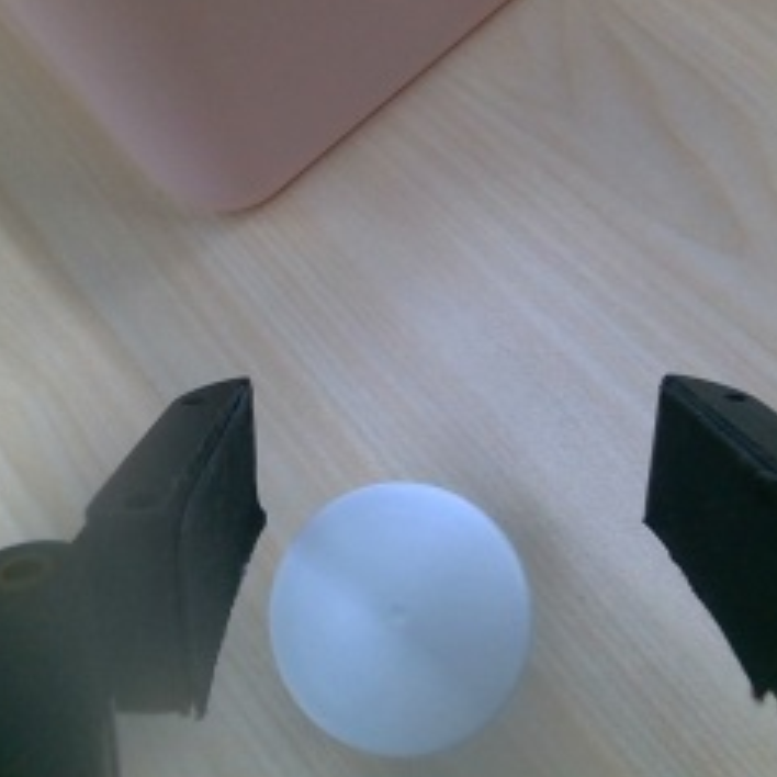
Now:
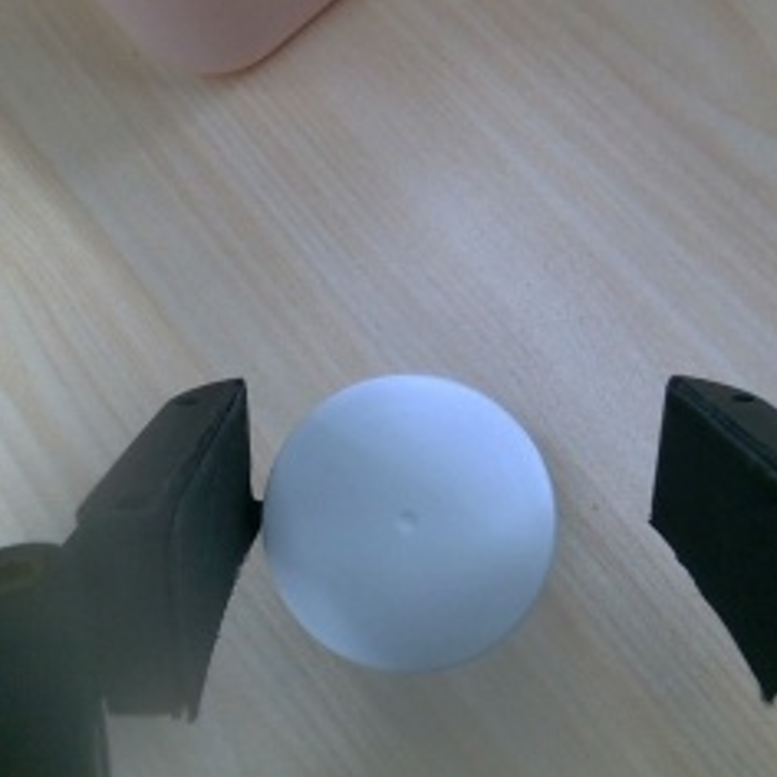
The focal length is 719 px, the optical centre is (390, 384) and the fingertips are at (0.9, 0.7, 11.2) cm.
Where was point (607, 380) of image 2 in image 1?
[588, 477]
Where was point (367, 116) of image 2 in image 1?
[363, 245]
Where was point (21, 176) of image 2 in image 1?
[55, 303]
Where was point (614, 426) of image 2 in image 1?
[596, 520]
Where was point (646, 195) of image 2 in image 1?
[615, 308]
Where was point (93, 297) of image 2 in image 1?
[117, 411]
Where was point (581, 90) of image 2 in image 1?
[552, 217]
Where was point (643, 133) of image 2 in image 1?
[610, 253]
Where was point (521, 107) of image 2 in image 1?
[500, 233]
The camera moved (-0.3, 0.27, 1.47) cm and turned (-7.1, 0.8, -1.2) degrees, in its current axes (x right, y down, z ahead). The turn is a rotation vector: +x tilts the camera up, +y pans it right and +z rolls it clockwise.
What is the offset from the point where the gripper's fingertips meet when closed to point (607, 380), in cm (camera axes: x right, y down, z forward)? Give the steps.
In image 1: (588, 477)
Lens distortion: small
Corrected for the turn = (588, 477) rotated by (7.1, -0.8, 1.2) degrees = (575, 391)
Shift in x = 575 − 607 = -32 px
Pixels from centre = 575 − 390 = 185 px
Depth = (focal length × move right − pixels from centre × move ahead) ÷ shift = (719 × (-0.3) − 185 × 1.47) ÷ (-32) = (-215.7 − 271.95) ÷ (-32) = -487.65 ÷ (-32) = 15.2 cm
Right of the camera = (x − centre x) × depth ÷ focal length = (607 − 390) × 15.2 ÷ 719 = 4.6 cm
Down from the camera = (y − centre y) × depth ÷ focal length = (380 − 384) × 15.2 ÷ 719 = -0.1 cm
Offset = (right, down, depth) − fingertips = (4.6, -0.1, 15.2) − (0.9, 0.7, 11.2) = (3.7, -0.8, 4.0) cm
Is that point where the fingertips would close? no
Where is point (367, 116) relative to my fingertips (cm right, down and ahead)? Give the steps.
In image 1: (363, 245)
Lens distortion: small
Corrected for the turn = (363, 245) rotated by (7.1, -0.8, 1.2) degrees = (356, 149)
Shift in y = 149 − 116 = 33 px
Pixels from centre = 149 − 384 = -235 px
Depth = (focal length × move down − pixels from centre × move ahead) ÷ shift = (719 × 0.27 − (-235) × 1.47) ÷ 33 = (194.13 − (-345.45)) ÷ 33 = 539.58 ÷ 33 = 16.4 cm
Right of the camera = (x − centre x) × depth ÷ focal length = (367 − 390) × 16.4 ÷ 719 = -0.5 cm
Down from the camera = (y − centre y) × depth ÷ focal length = (116 − 384) × 16.4 ÷ 719 = -6.1 cm
Offset = (right, down, depth) − fingertips = (-0.5, -6.1, 16.4) − (0.9, 0.7, 11.2) = (-1.4, -6.8, 5.2) cm
Is that point where the fingertips would close? no
